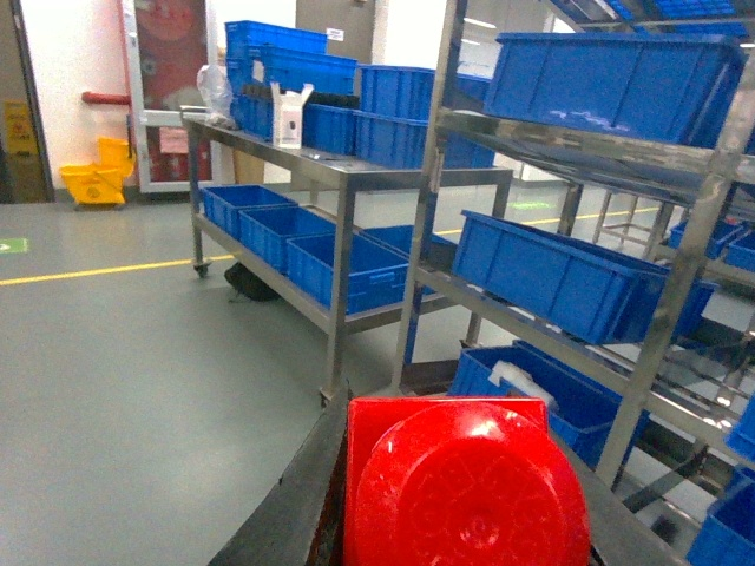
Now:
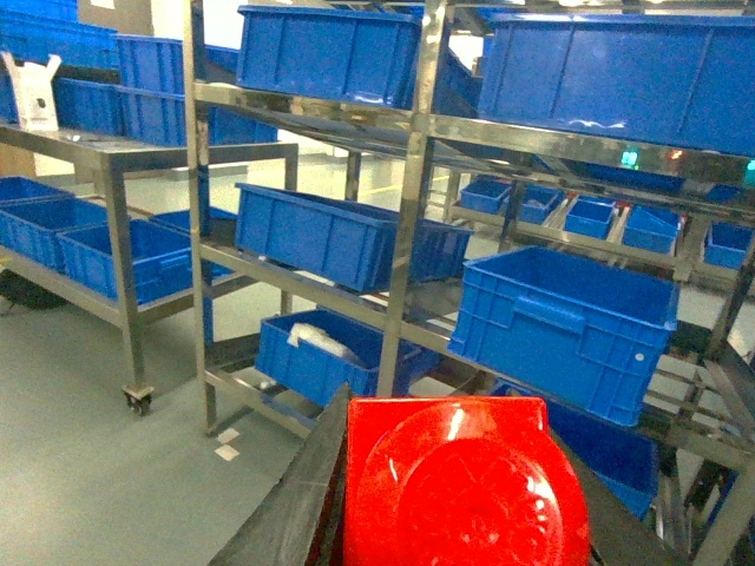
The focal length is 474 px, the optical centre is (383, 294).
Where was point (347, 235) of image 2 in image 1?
[586, 279]
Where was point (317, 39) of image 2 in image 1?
[587, 66]
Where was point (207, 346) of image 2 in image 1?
[404, 366]
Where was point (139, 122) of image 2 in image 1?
[370, 143]
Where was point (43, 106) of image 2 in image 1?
[293, 128]
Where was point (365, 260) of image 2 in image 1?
[604, 310]
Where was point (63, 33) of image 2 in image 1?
[315, 64]
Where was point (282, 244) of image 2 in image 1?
[504, 278]
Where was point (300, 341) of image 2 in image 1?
[502, 381]
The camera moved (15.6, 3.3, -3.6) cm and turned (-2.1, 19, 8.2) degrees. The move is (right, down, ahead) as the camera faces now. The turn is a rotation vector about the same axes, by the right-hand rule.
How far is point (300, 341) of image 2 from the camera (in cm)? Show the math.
Same point in image 1: (502, 381)
Lens distortion: small
With the camera's turn undone = (502, 381) rotated by (2.1, -19, -8.2) degrees = (352, 355)
Parallax in x = 352 - 300 = 52 px
Pixels from centre = 352 - 383 = -31 px
Depth = (focal length × move right - pixels from centre × move ahead) / parallax = (474 × 15.6 - (-31) × (-3.6)) / 52 = (7394.4 - 111.6) / 52 = 7282.8 / 52 = 140.1 cm
